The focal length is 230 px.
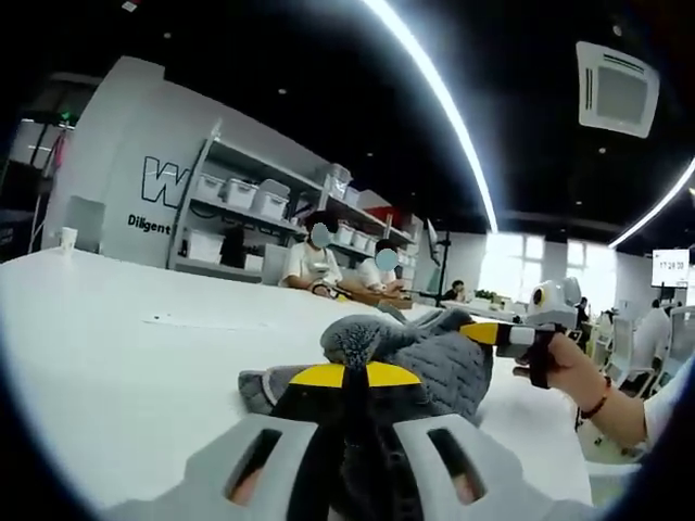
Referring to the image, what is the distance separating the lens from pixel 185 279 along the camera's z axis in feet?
2.191

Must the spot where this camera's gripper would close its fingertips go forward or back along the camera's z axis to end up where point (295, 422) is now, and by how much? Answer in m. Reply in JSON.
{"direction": "back", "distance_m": 0.070}

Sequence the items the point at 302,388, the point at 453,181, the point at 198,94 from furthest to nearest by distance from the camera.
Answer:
the point at 453,181 → the point at 198,94 → the point at 302,388

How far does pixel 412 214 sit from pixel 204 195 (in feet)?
15.160

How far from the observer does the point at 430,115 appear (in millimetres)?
2194

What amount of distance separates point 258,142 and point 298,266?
80.05 inches

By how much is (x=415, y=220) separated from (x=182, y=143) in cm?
490.5

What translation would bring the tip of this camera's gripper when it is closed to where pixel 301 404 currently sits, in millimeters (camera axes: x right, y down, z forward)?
(-15, -1, -57)

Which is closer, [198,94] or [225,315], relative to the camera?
[225,315]

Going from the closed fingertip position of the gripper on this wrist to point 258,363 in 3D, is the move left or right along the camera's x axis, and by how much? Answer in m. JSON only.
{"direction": "left", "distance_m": 0.129}

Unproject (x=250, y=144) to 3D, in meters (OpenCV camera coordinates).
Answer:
(-1.288, -1.467, 2.466)

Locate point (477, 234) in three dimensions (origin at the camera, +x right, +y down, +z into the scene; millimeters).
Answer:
(3263, -650, 5317)

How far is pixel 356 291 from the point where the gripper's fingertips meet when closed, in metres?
1.283

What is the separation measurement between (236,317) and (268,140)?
2.922 m

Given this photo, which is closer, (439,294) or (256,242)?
(439,294)

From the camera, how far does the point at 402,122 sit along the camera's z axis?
2447 mm

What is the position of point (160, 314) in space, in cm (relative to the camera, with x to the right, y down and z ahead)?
(-35.5, 10.1, 30.8)

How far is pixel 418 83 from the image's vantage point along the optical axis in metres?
1.733

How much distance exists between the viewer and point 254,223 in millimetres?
2625

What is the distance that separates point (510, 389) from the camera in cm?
29.8

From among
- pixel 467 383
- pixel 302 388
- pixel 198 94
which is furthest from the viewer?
pixel 198 94

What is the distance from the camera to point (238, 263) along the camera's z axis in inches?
89.21

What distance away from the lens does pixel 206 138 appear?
6.552 ft

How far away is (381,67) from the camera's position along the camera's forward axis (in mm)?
1627

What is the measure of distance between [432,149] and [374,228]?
175.7cm

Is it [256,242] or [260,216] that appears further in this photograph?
[256,242]

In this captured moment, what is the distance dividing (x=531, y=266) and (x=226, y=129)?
6.537 m
